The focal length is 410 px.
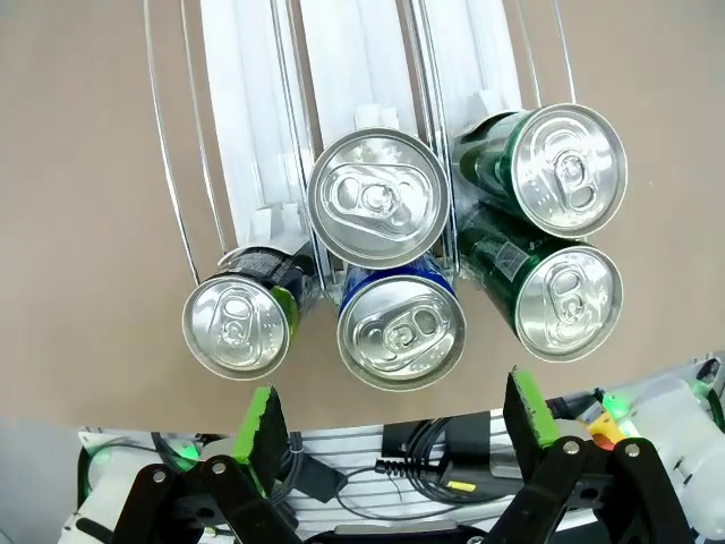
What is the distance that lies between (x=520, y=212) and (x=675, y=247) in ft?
0.83

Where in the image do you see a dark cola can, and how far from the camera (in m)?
(235, 329), 0.179 m

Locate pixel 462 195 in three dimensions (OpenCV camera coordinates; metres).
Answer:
(0.062, -0.065, 0.265)

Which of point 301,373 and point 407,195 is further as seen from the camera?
point 301,373

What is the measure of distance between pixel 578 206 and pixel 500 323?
7.15 inches

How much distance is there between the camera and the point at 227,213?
0.29 metres

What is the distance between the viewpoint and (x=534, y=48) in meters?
0.24

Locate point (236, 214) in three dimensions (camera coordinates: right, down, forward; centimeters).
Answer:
(-9.7, -5.6, 28.3)

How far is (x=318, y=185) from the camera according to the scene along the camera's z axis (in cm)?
14.5

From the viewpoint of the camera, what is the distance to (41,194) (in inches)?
11.06

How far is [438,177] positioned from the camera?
0.14 m

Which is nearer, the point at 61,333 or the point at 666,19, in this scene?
the point at 666,19

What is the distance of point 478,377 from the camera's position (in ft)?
1.09

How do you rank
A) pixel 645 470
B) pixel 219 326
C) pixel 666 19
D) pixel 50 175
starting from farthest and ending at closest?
pixel 50 175, pixel 666 19, pixel 219 326, pixel 645 470

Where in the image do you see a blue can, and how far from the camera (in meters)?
(401,329), 0.161 meters

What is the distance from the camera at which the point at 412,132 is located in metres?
0.26

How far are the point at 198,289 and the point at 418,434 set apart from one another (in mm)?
410

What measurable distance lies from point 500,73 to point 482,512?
623 mm

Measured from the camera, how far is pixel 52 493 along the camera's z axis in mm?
1053
